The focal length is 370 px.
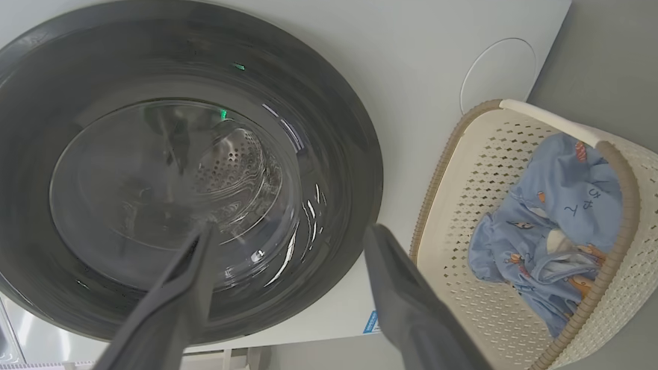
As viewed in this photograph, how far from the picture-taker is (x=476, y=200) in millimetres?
538

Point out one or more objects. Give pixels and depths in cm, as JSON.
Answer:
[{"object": "door", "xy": [28, 129], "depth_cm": 31.1}]

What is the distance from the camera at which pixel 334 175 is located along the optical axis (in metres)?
0.438

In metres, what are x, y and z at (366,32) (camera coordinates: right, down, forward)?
(0.038, -0.162, 0.405)

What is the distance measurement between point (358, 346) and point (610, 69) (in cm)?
83.1

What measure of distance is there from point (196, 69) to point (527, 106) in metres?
0.314

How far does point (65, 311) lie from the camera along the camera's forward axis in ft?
1.374

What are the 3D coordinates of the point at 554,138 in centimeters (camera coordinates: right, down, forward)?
(24.2, -5.0, 42.8)

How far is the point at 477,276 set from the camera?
53.5cm

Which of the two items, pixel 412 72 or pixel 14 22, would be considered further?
pixel 412 72

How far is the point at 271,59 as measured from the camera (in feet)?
1.121

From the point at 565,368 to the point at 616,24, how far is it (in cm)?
41.1

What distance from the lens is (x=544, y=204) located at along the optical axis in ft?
1.405

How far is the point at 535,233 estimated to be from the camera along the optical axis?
17.99 inches

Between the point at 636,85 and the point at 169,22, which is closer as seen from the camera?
the point at 169,22

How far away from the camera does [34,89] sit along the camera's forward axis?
29.1cm

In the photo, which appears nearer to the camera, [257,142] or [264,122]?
[264,122]

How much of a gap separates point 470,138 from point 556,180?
0.114 metres
